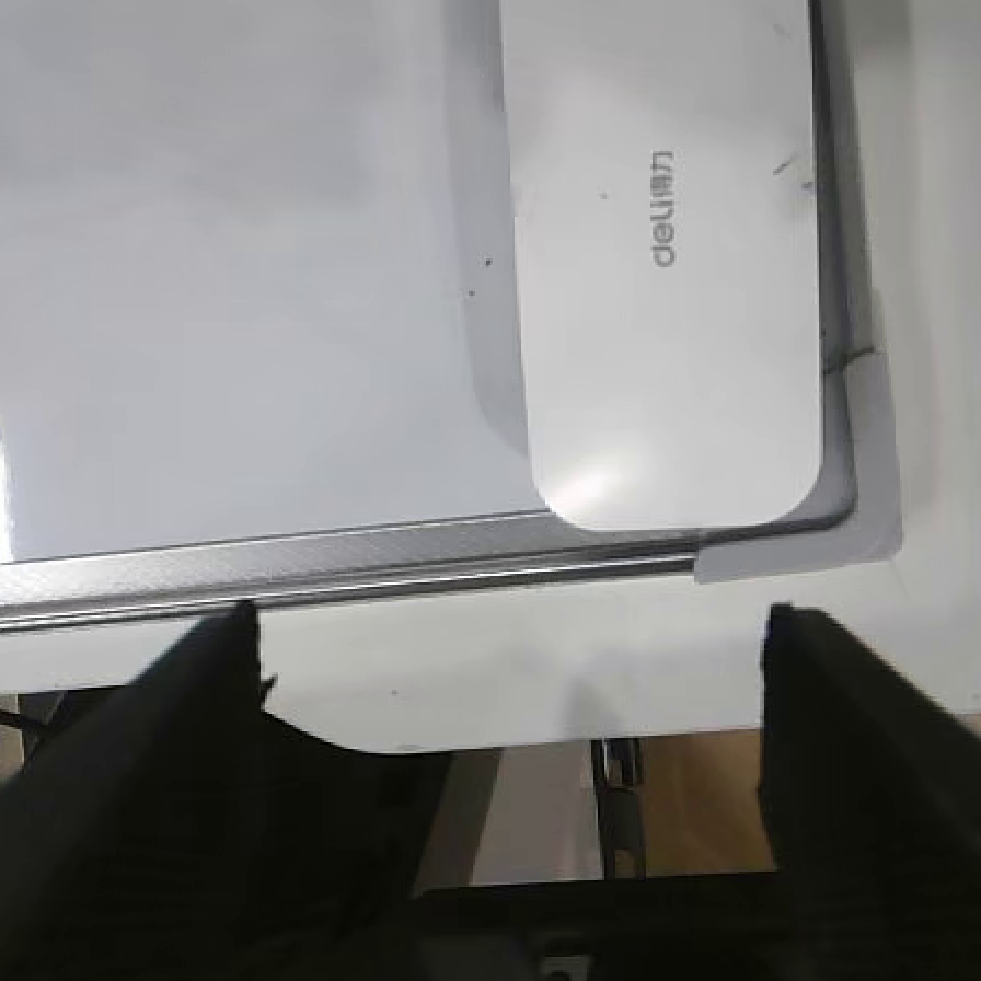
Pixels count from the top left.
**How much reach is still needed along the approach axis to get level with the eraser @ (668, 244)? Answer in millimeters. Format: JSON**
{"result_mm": 113}

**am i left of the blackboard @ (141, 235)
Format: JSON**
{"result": false}

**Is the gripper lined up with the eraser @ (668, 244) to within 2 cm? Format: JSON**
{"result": false}

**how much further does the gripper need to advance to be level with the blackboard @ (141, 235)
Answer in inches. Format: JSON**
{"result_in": 6.4}

